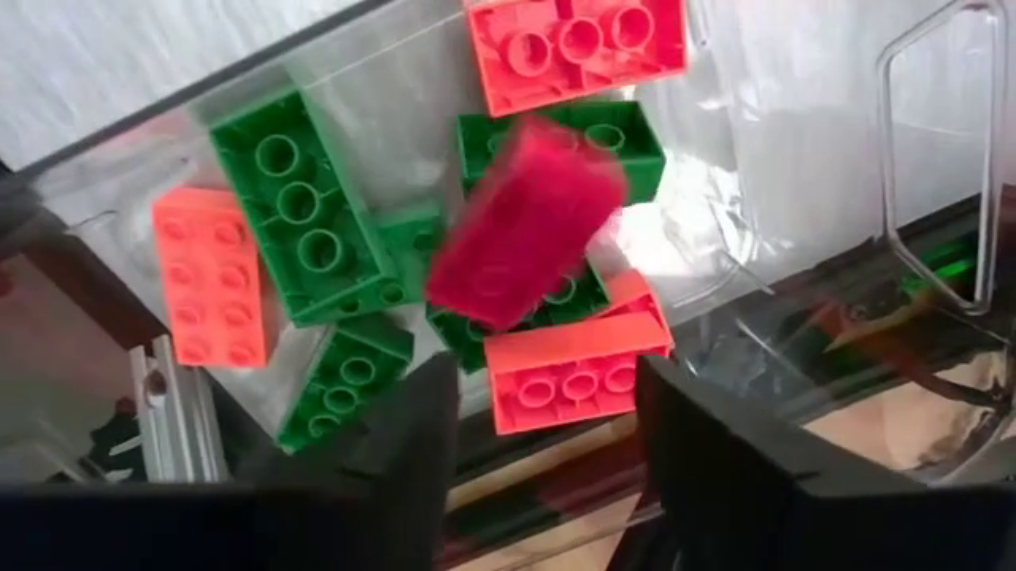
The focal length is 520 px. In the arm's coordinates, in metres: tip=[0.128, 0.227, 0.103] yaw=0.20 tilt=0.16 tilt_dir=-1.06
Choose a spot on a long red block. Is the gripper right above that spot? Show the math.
Long red block: at (524, 224)
Going straight down, the gripper lands at: (522, 196)
Offset right in the picture ≈ -0.005 m
Offset up in the picture ≈ 0.021 m (measured in the arm's xy plane; from this camera angle, the point appears below the landing spot)
Picture right, in the arm's axes = (cos(yaw), sin(yaw)) = (cos(0.20), sin(0.20)) = (0.980, 0.199)
Picture up, in the arm's axes = (-sin(yaw), cos(yaw)) = (-0.199, 0.980)
Move = offset right × picture right + offset up × picture up = -0.005 × (0.980, 0.199) + 0.021 × (-0.199, 0.980) = (-0.009, 0.020) m
New position = tip + move = (0.128, 0.227) + (-0.009, 0.020) = (0.119, 0.247) m
Distance to move = √((-0.009)² + 0.020²) = 0.022 m
Lined up (within 0.02 m)? 0.022 ≥ 0.02, so no
